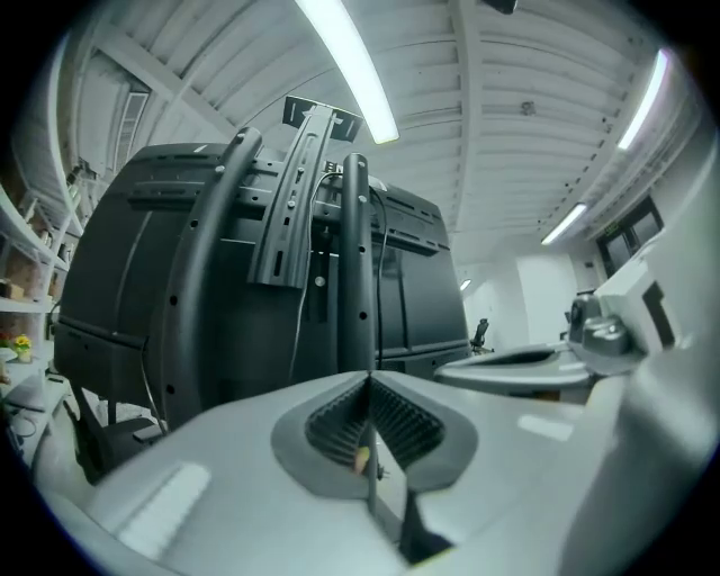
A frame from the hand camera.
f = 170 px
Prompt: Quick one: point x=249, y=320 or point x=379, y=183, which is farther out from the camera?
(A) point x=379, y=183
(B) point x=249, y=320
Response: A

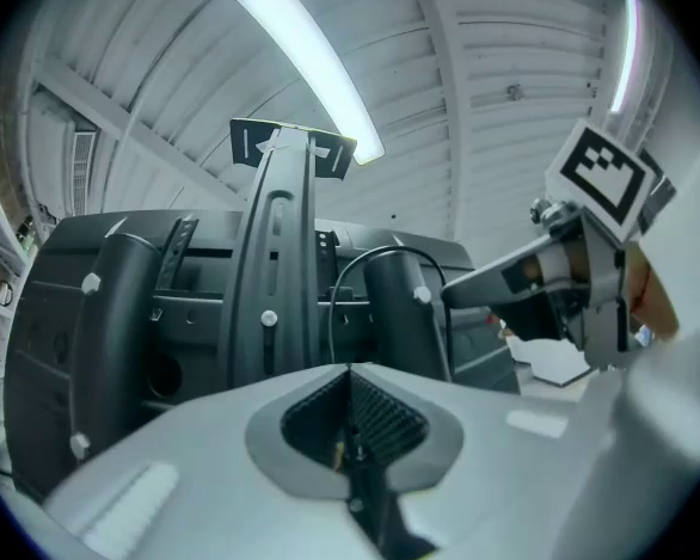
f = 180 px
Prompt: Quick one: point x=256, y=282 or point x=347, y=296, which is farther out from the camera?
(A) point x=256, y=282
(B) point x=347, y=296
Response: B

